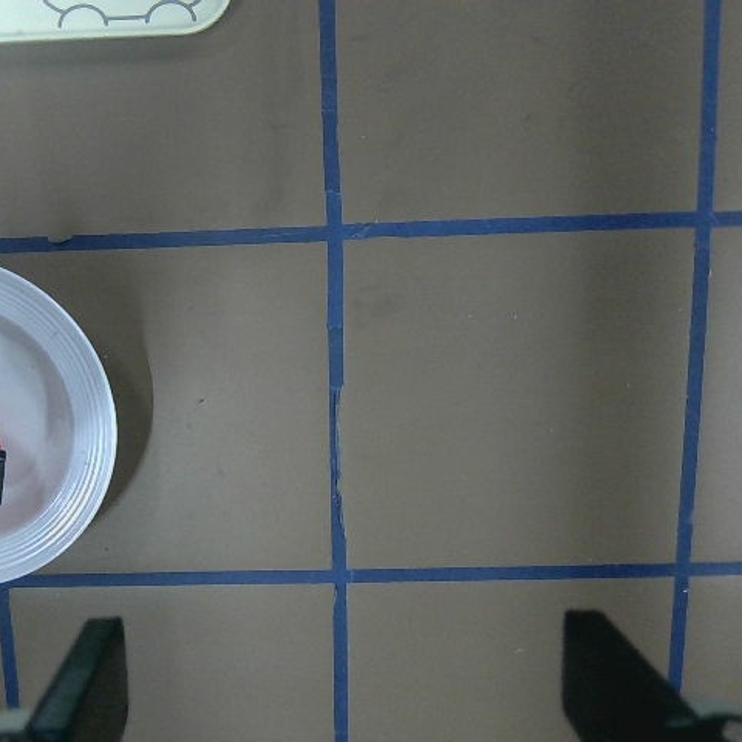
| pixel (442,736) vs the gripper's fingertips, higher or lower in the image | lower |
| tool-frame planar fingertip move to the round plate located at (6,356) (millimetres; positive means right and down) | [-201, -38] |
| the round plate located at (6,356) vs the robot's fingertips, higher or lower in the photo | higher |
